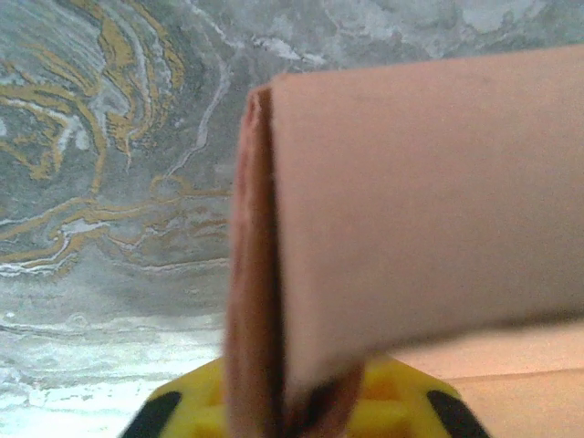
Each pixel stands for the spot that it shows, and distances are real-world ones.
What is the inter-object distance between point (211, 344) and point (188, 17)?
8.5cm

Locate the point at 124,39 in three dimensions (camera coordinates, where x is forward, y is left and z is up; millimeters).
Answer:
(79, 38, 40)

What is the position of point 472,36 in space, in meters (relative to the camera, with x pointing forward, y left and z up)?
(0.087, -0.043, 0.045)

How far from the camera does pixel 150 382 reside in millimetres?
106

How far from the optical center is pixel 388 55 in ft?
0.284

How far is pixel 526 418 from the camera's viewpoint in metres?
0.123

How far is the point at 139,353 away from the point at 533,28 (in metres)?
0.136

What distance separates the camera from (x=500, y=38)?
8.8cm

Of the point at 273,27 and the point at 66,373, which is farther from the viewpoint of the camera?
the point at 66,373

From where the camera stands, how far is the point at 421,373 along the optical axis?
0.068 m

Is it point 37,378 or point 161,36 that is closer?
point 161,36

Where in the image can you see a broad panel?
(429,201)

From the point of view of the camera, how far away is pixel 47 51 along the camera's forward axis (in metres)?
0.078

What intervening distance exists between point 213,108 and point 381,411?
0.237 ft

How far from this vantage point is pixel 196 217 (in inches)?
3.65

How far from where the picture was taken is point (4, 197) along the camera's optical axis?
0.086 meters
